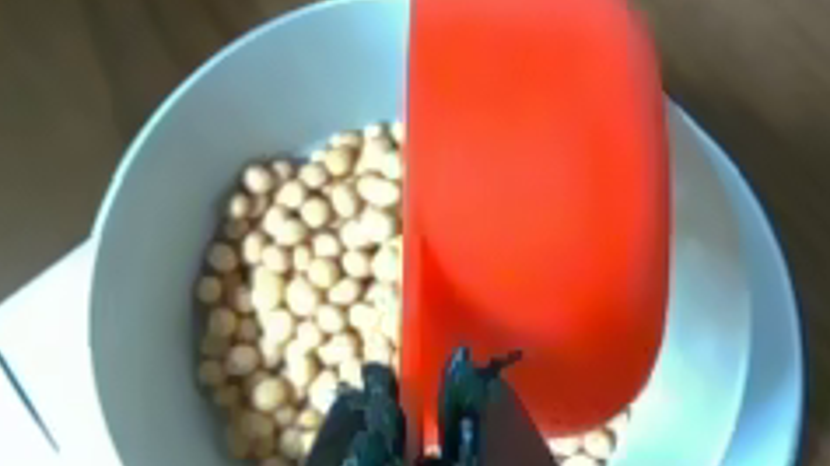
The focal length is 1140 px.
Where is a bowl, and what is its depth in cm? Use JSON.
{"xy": [306, 78], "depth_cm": 23.9}
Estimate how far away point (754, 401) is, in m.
0.24
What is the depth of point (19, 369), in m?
0.27
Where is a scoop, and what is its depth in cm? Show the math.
Position in the image: (530, 99)
Opposite edges: (407, 185), (666, 191)
Apparent size = √((666 - 407)² + (191 - 185)²) = 259 px
Actual size ≈ 2.9 cm
Depth = focal length · actual size / apparent size = 1140 · 2.9 / 259 = 12.8 cm
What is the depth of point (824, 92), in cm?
30.1
